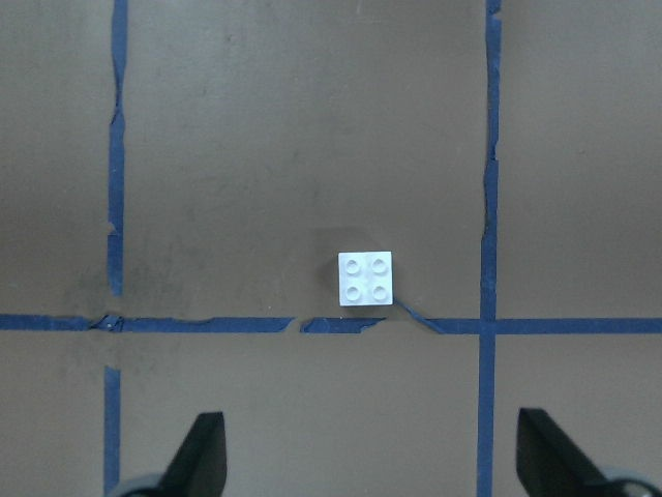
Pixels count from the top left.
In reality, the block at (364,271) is 31 millimeters wide.
